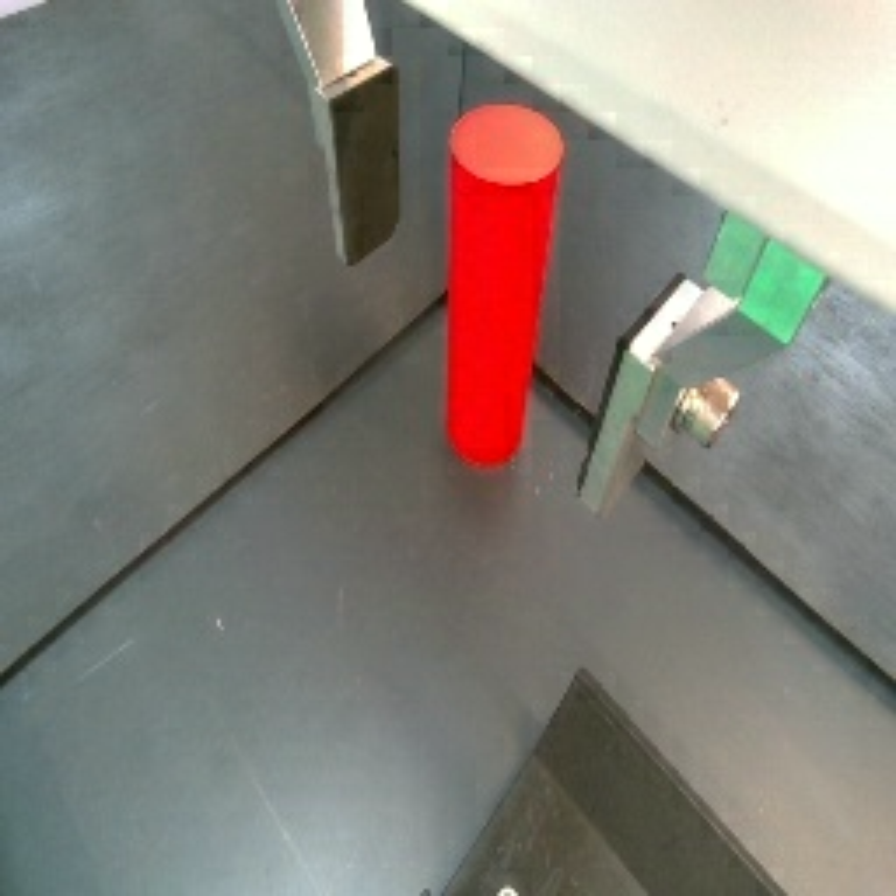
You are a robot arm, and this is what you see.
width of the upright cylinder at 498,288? 4.7 cm
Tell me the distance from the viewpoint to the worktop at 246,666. 28.6 cm
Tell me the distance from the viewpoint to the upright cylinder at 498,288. 25.8 cm
